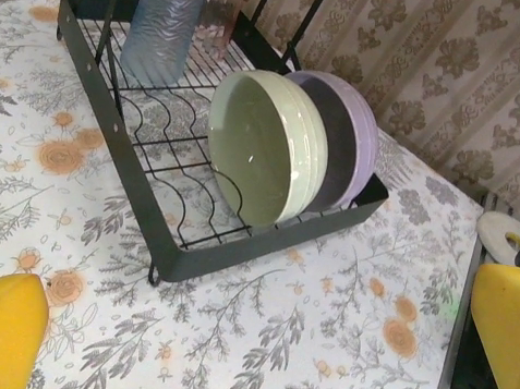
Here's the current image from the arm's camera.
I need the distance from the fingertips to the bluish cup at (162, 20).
449 millimetres.

